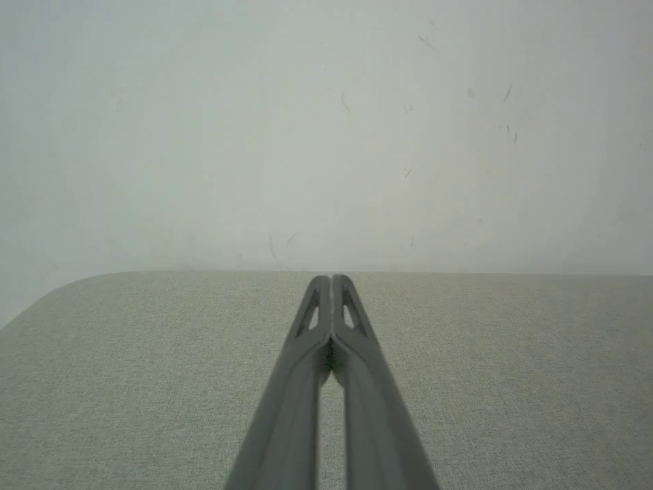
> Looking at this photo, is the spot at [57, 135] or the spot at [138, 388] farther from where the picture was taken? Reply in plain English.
My answer is the spot at [57, 135].
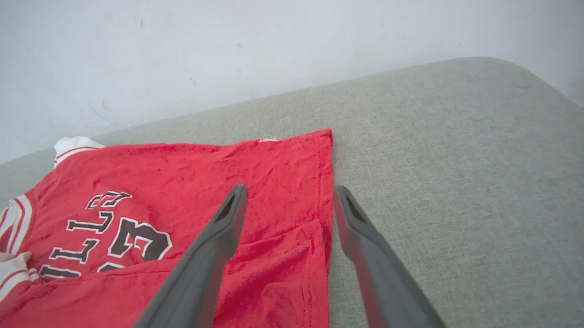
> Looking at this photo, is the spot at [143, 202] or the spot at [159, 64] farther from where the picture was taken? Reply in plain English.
My answer is the spot at [159, 64].
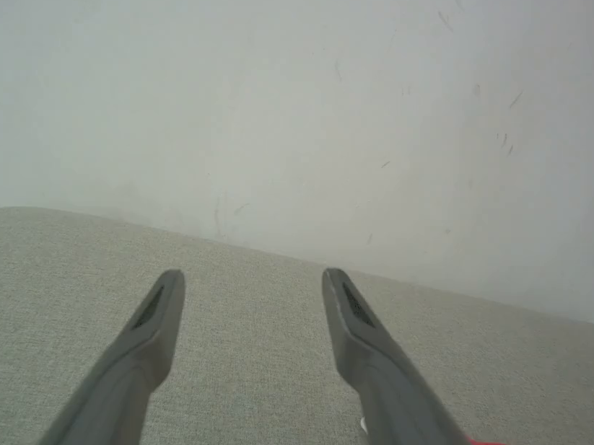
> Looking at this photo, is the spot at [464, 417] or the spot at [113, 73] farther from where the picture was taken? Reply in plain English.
My answer is the spot at [113, 73].
